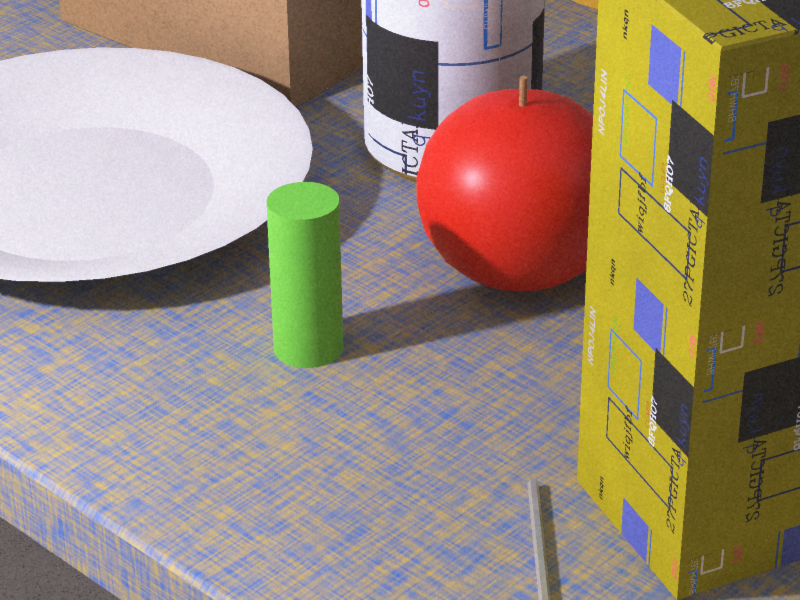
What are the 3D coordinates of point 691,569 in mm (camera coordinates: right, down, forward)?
(81, 75, 622)

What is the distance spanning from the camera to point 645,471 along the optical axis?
0.625 m

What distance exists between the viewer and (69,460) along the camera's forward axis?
68.3 centimetres

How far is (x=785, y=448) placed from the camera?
612 millimetres

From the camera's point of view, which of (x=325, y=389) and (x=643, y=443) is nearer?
(x=643, y=443)

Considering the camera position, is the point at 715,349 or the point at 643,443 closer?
the point at 715,349

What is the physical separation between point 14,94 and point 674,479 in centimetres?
35.2

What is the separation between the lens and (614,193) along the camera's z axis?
1.971ft

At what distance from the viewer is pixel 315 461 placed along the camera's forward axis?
68.1 cm

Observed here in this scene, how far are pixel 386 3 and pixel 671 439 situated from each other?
0.786 feet

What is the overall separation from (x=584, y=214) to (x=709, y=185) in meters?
0.174

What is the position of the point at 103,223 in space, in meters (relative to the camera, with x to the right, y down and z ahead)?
(-0.105, -0.027, 0.789)

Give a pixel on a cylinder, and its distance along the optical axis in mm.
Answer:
[305, 274], 702 mm

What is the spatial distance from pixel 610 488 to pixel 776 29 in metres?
0.167

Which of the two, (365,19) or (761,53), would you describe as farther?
(365,19)

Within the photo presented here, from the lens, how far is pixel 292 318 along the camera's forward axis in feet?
2.337

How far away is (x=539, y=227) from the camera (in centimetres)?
71.9

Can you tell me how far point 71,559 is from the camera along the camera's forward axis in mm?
683
